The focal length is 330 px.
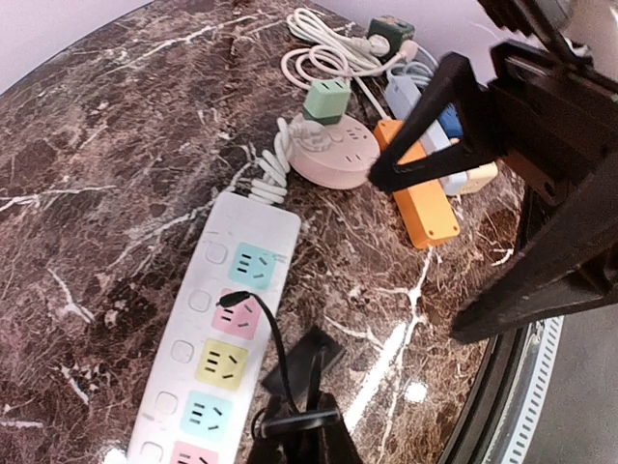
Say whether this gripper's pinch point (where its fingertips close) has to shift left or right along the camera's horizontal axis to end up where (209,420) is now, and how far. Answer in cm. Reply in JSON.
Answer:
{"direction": "left", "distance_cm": 6.9}

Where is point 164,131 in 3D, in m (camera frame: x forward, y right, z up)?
(0.338, -0.152, 0.113)

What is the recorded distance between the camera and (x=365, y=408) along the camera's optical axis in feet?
0.87

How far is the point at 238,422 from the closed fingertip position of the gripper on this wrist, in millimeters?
156

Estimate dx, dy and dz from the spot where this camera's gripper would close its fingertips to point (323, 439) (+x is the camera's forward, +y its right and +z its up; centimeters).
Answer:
(-2.6, 0.3, 0.6)

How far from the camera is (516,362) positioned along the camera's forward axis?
1.032ft

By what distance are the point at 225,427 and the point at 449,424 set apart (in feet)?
0.72

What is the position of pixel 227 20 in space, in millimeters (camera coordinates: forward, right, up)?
(455, -119, 345)

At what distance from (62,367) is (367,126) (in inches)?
17.04

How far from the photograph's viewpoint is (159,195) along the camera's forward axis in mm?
306

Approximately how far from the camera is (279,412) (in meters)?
0.08

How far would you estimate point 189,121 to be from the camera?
351 mm

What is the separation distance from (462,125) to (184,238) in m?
0.25

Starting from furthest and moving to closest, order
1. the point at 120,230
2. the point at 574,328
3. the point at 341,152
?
the point at 574,328 > the point at 341,152 > the point at 120,230

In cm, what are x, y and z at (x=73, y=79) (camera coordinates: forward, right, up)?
(34.2, -30.7, 20.7)

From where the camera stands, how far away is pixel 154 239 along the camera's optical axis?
0.29 metres

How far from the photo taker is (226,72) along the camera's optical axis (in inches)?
15.70

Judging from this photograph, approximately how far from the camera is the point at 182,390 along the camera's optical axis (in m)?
0.21

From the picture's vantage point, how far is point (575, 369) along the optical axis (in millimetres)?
329

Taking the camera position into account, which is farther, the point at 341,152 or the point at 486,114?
the point at 341,152

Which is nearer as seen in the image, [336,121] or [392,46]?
[336,121]

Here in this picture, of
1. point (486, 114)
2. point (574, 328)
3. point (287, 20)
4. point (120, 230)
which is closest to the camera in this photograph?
point (486, 114)

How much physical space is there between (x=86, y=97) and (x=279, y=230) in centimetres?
30.8

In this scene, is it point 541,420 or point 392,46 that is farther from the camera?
point 392,46

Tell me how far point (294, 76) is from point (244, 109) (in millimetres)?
99

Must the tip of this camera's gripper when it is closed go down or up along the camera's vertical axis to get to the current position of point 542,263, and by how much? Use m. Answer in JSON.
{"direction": "up", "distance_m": 0.046}

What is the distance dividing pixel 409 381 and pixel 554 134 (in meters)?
0.26
